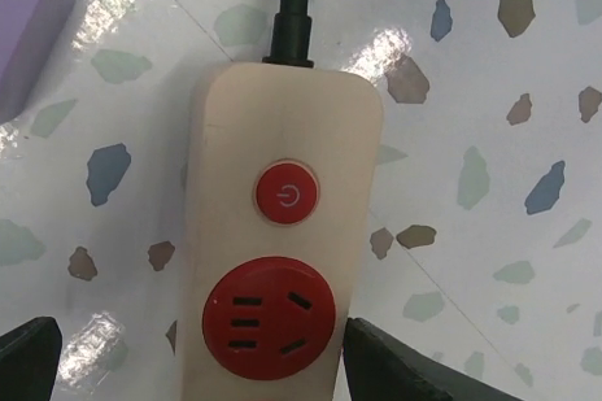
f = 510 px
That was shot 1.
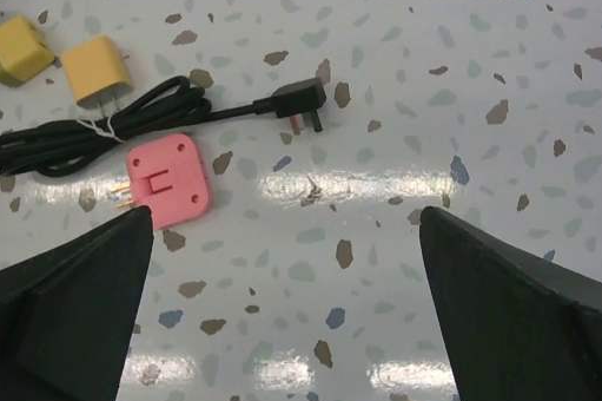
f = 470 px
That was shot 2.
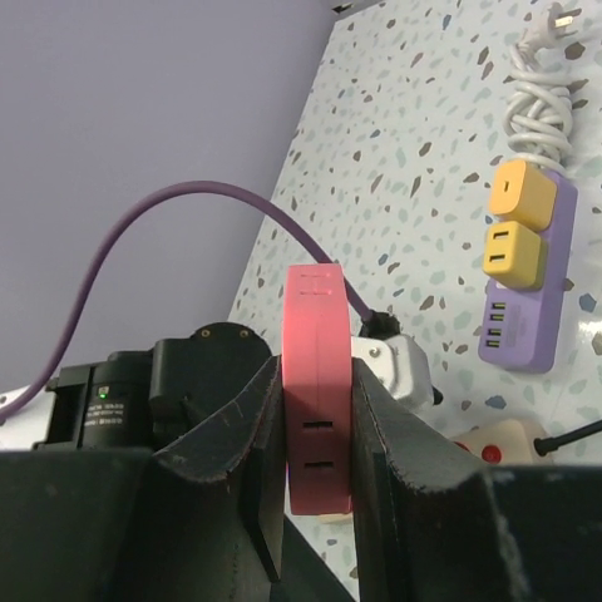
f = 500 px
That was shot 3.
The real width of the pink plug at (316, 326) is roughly 16 mm.
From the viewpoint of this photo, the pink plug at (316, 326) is 117 mm away.
